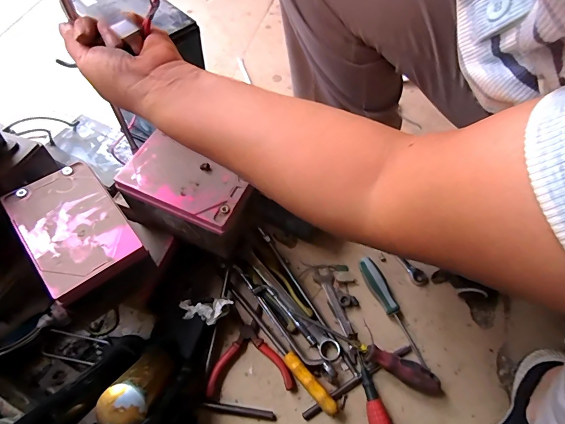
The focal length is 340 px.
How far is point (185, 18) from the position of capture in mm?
410

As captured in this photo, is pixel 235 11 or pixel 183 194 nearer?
pixel 183 194

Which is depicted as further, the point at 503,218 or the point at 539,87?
the point at 539,87

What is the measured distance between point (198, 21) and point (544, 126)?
90.4 centimetres

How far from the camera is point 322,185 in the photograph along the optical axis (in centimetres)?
21.9

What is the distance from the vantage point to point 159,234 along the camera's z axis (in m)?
0.480

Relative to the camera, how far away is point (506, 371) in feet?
1.641

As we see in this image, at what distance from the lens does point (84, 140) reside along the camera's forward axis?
1.827 ft

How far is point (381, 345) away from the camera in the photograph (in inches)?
20.48

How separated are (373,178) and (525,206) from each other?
0.088 meters

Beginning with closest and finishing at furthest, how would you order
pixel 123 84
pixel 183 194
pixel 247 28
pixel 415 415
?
pixel 123 84
pixel 183 194
pixel 415 415
pixel 247 28

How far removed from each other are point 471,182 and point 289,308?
399 millimetres

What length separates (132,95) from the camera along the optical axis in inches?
11.09

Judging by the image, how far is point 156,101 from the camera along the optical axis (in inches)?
10.80

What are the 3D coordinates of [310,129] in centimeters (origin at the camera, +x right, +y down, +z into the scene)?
(1.9, -5.7, 23.6)

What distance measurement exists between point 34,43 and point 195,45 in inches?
29.26

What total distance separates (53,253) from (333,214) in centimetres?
30.3

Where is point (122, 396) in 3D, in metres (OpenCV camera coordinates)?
(-0.157, 0.181, 0.337)

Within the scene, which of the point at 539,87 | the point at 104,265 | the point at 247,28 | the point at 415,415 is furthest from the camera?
the point at 247,28

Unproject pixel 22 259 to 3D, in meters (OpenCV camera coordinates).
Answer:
(-0.354, 0.065, 0.468)

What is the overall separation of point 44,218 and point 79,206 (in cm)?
3.5

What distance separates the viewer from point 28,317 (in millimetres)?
472

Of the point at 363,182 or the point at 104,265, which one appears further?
the point at 104,265
